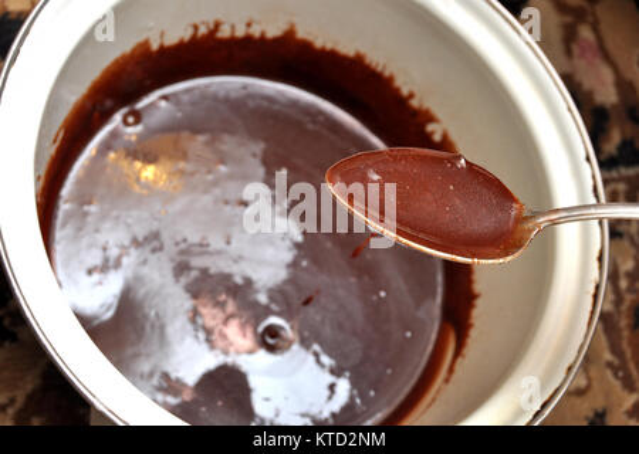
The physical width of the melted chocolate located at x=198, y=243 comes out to 16.5 cm.
